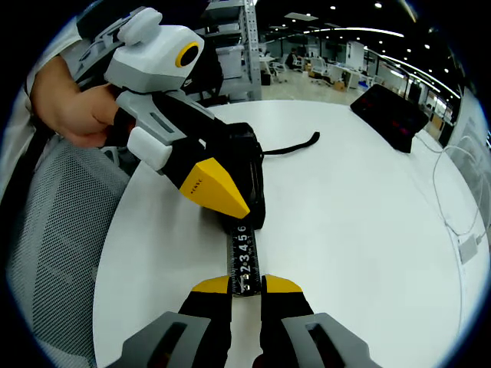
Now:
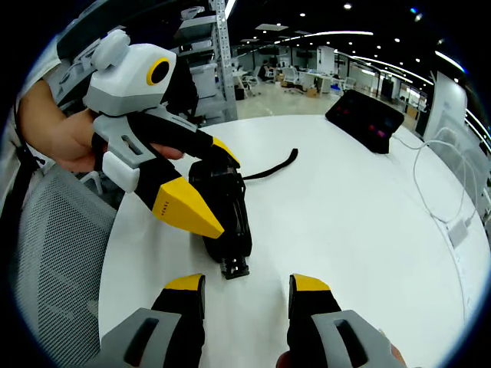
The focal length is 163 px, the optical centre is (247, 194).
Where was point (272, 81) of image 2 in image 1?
[300, 70]
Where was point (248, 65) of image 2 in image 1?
[276, 52]
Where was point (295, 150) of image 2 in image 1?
[317, 133]
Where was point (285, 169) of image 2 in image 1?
[305, 150]
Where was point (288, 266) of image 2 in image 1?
[297, 245]
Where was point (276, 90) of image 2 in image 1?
[303, 80]
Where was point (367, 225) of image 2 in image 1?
[381, 218]
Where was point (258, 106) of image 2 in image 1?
[284, 93]
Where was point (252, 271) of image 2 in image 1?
[259, 245]
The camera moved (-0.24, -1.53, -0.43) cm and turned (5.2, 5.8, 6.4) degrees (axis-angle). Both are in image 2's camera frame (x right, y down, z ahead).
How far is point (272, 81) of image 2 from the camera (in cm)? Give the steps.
Same point in image 1: (300, 70)
Lens distortion: too large to triangulate
Depth ~ 405.5 cm
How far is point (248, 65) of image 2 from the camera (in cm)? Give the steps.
Same point in image 1: (276, 52)
Lens distortion: too large to triangulate
Depth ~ 396.1 cm
